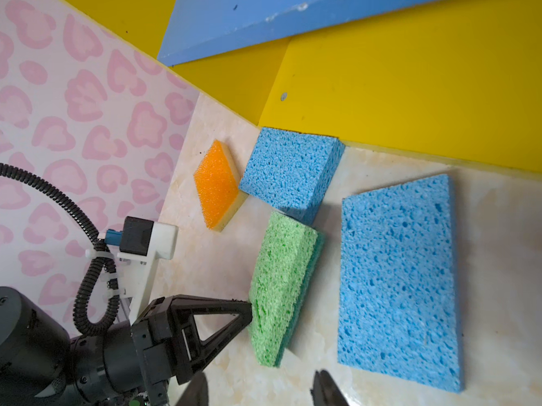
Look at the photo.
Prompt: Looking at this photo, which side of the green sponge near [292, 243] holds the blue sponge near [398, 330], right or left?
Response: right

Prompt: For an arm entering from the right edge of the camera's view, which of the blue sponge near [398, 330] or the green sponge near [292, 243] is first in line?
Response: the blue sponge

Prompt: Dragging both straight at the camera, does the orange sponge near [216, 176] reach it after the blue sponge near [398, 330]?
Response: yes

